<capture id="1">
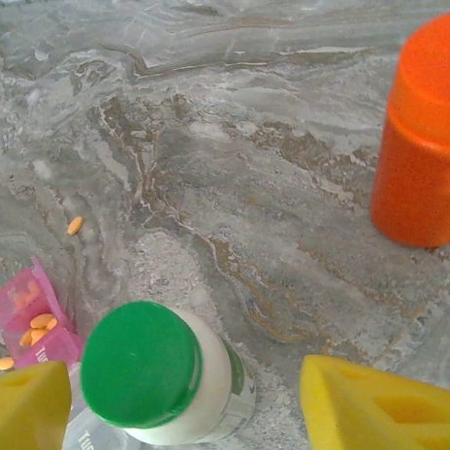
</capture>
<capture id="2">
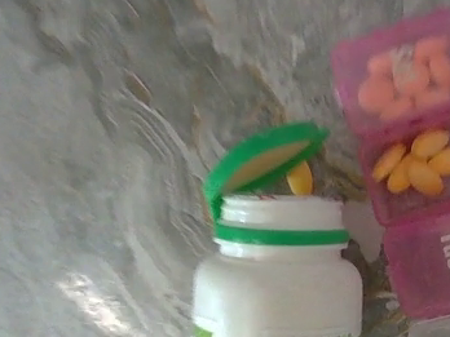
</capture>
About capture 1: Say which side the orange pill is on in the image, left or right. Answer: left
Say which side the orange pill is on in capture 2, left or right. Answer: right
